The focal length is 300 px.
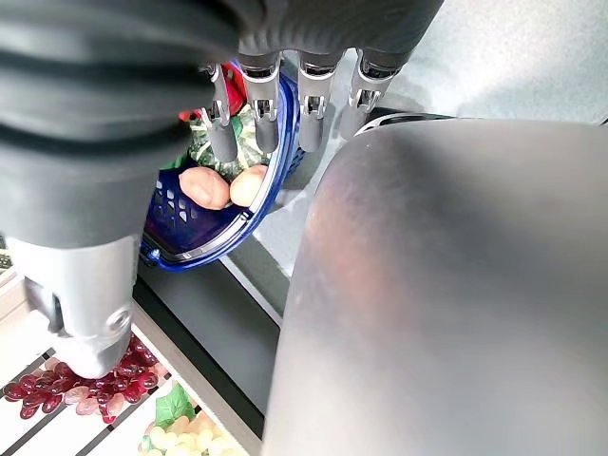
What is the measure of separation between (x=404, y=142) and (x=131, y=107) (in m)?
0.110

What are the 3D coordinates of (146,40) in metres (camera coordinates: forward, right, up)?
(0.048, -0.022, 0.032)

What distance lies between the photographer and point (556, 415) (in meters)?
0.094

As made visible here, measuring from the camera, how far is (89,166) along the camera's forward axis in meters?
0.053

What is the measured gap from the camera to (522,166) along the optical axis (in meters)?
0.109

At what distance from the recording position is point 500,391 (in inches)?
4.01

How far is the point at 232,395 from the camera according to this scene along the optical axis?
47.3cm

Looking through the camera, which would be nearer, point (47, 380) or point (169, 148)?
point (169, 148)

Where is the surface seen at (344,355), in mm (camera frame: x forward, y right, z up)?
(125, 24, -46)

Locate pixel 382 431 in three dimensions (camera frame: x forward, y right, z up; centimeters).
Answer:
(10.4, 3.3, -6.5)

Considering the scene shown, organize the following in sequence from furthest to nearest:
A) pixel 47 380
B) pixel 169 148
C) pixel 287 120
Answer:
pixel 47 380, pixel 287 120, pixel 169 148

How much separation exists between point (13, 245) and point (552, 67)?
0.701m

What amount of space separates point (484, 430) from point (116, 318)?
119 mm

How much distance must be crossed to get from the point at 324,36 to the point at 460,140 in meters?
0.080

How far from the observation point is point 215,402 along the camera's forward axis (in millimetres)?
435

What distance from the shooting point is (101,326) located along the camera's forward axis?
83 mm

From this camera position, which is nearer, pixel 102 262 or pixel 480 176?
pixel 102 262

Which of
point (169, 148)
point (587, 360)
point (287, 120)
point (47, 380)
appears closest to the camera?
point (169, 148)

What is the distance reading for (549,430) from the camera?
91 millimetres

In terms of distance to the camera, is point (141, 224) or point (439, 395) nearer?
point (141, 224)

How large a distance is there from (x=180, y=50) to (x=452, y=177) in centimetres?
9.9

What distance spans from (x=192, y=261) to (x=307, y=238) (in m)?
0.409

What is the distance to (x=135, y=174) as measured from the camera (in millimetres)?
59
